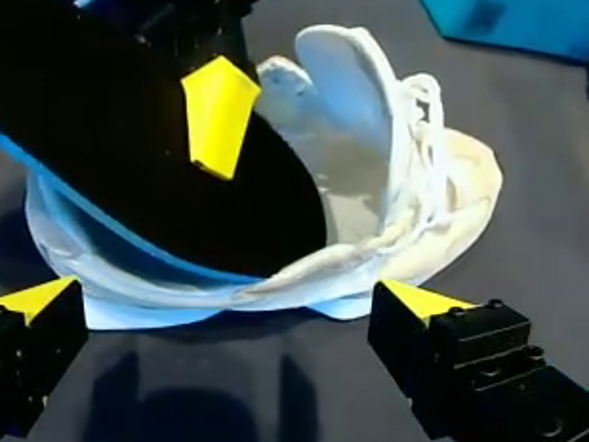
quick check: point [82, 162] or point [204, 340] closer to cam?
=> point [82, 162]
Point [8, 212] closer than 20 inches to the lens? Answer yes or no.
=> Yes
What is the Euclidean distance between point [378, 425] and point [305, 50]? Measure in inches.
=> 8.6
